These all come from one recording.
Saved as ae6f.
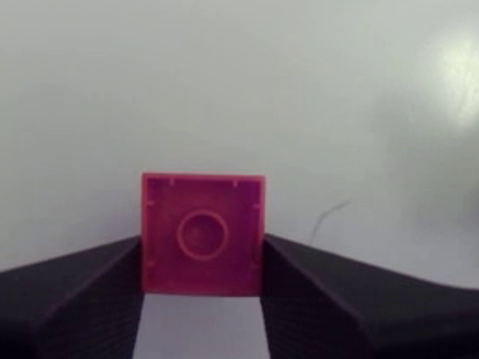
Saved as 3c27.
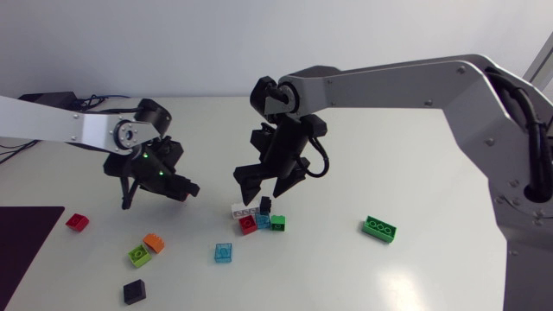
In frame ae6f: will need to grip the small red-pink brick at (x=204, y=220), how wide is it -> 3.0cm
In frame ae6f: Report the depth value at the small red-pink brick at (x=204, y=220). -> 9.8cm
